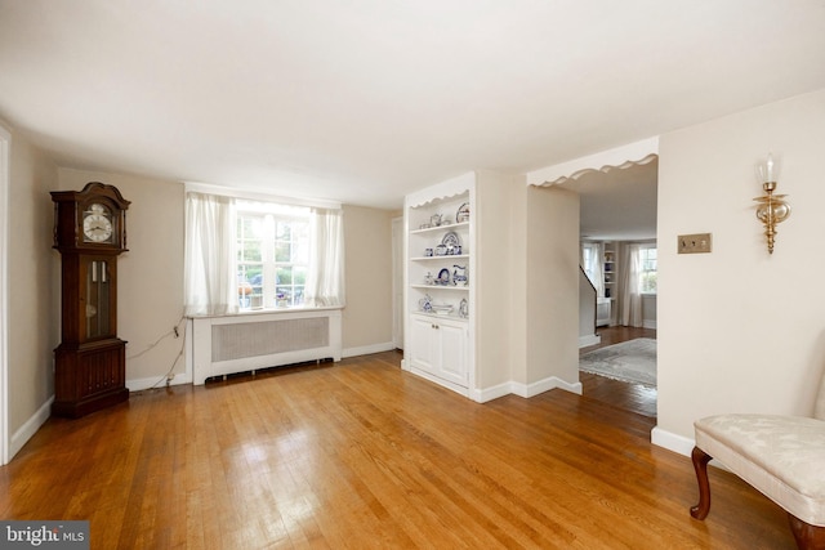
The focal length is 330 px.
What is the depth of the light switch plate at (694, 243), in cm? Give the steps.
Opposite edges: (677, 244), (711, 243)
Real size ≈ 24.2 cm
Size in the image = √((711 - 677)² + (244 - 243)²) = 34 px
Depth = focal length × real size / size in the image = 330 × 24.2 / 34 = 234.9 cm
